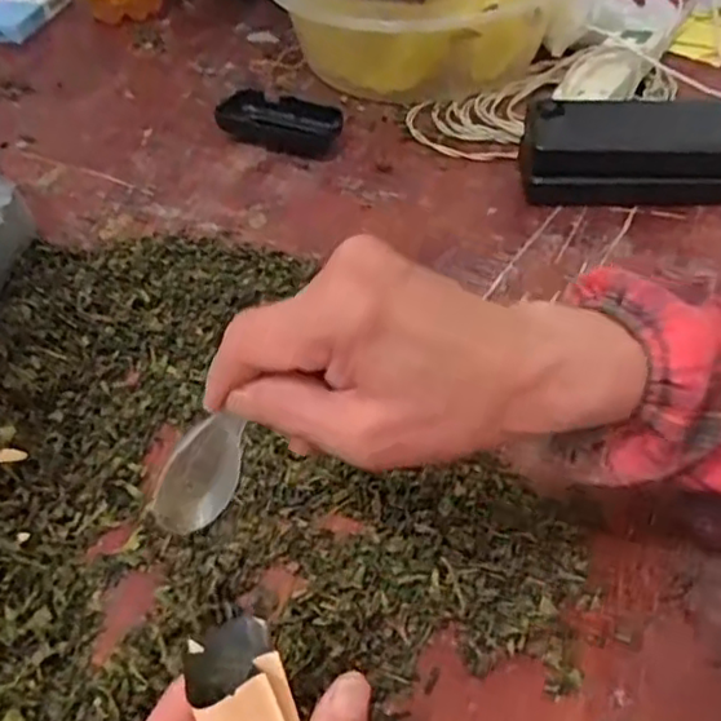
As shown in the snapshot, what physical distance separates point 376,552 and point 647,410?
6.27 inches

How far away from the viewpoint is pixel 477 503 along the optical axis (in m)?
0.40

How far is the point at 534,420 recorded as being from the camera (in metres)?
0.28

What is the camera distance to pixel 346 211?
59.5 centimetres

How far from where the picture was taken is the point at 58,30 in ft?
2.71

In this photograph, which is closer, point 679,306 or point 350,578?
point 679,306

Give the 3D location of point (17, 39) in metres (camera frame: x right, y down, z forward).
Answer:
(-0.366, -0.342, 0.805)

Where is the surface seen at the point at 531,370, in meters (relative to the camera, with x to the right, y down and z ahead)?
(0.062, 0.004, 0.274)

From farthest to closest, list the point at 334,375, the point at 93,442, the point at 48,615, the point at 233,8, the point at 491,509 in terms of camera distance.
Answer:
the point at 233,8 > the point at 93,442 > the point at 491,509 > the point at 48,615 > the point at 334,375

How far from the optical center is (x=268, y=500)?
1.355 ft

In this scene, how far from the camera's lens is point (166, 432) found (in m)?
0.45

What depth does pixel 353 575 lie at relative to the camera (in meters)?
0.38

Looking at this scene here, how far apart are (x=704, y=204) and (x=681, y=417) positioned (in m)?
0.35

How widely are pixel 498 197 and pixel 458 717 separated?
39.2 cm

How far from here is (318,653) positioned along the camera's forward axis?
0.35 metres

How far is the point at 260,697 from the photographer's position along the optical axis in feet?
0.83

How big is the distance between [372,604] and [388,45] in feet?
1.56

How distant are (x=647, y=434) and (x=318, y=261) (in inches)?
12.04

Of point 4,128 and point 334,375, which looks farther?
point 4,128

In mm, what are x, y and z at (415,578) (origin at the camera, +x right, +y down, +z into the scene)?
(27, 108, 375)

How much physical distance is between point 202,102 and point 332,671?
1.796 feet

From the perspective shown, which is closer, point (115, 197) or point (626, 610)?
point (626, 610)

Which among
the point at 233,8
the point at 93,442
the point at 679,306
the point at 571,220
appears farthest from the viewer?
the point at 233,8
